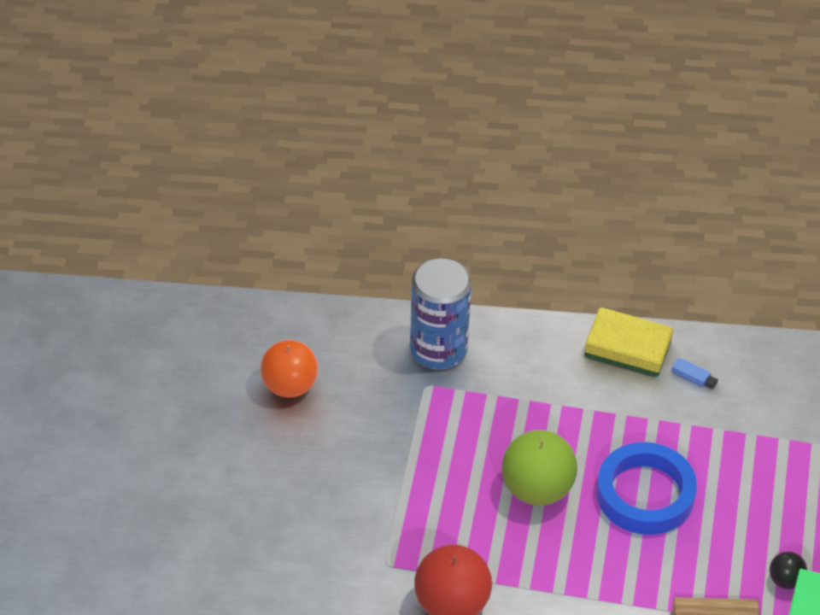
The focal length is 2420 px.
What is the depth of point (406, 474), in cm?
263.8
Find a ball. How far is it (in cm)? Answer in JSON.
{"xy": [786, 569], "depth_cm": 252.2}
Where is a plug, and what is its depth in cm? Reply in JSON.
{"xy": [694, 373], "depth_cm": 272.8}
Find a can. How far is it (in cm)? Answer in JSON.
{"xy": [440, 313], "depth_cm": 265.8}
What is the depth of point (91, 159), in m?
4.09
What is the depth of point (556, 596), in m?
2.54
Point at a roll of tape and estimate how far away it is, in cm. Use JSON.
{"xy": [639, 516], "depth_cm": 257.8}
